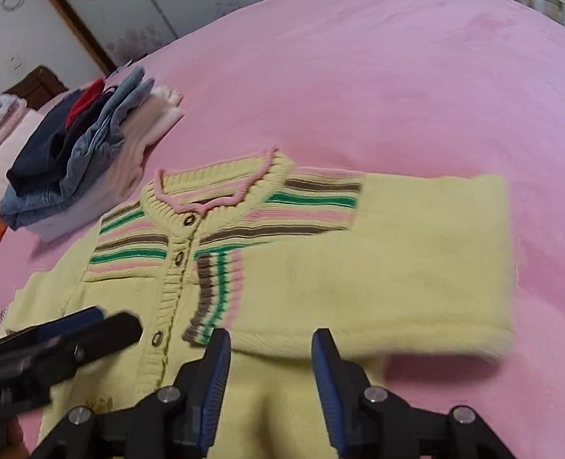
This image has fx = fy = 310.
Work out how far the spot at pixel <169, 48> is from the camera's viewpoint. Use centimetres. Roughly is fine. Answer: 114 centimetres
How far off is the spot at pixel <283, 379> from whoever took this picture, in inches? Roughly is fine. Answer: 6 inches
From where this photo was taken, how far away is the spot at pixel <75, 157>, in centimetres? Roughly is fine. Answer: 30 centimetres
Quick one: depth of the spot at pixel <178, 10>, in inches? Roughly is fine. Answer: 63 inches
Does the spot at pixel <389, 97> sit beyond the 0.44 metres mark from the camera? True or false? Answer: False
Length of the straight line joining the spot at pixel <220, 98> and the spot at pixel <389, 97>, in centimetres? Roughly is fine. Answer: 27 centimetres
